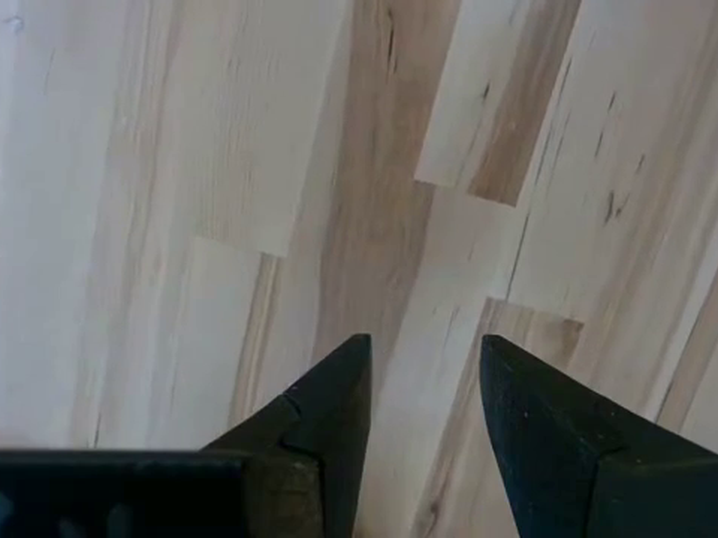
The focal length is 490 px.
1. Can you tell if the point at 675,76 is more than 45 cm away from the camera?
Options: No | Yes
No
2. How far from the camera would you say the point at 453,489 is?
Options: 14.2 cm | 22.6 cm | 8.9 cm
22.6 cm
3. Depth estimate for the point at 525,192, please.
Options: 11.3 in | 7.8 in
7.8 in
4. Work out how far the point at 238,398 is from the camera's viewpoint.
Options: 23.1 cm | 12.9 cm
23.1 cm
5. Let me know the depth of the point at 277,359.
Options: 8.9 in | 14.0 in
8.9 in
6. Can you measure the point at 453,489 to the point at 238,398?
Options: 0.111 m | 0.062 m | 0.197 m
0.111 m
